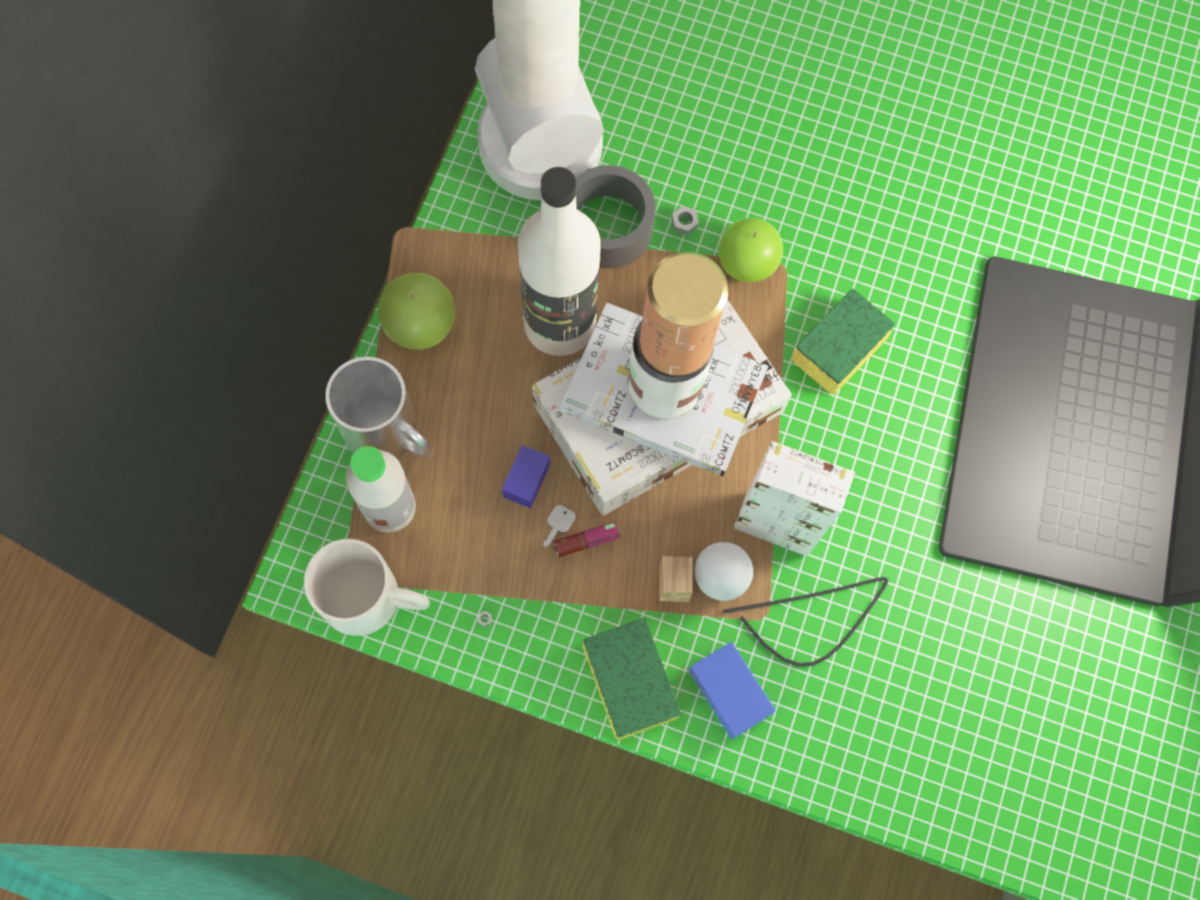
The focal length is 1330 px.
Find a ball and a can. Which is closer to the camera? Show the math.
Ball: at (723, 571), depth ≈ 127.4 cm
Can: at (682, 312), depth ≈ 108.3 cm
Depths: 108.3 < 127.4
Answer: can
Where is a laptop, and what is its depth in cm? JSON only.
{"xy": [1080, 436], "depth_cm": 137.0}
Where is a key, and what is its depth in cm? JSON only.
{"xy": [559, 522], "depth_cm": 133.9}
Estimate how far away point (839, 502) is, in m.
1.176
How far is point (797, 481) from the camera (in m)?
1.181
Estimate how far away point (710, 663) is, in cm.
127.7
